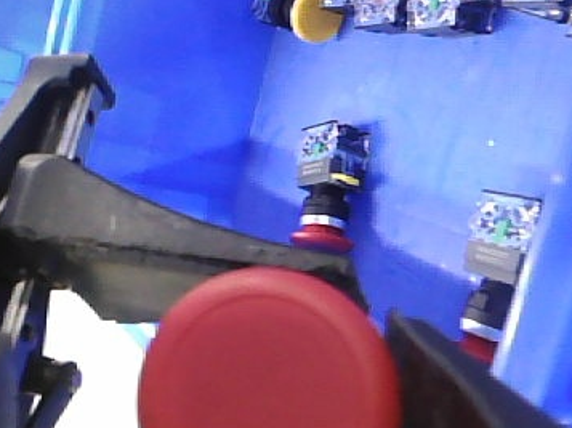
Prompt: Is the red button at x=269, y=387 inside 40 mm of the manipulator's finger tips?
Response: Yep.

